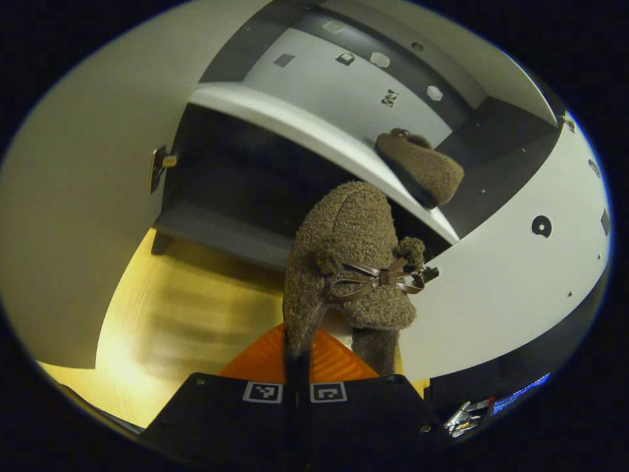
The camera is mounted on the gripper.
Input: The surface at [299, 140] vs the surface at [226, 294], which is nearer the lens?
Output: The surface at [299, 140].
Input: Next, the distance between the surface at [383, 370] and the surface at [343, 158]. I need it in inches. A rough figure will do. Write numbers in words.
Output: Eight inches.
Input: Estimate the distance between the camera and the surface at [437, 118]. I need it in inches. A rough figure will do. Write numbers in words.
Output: Fifteen inches.
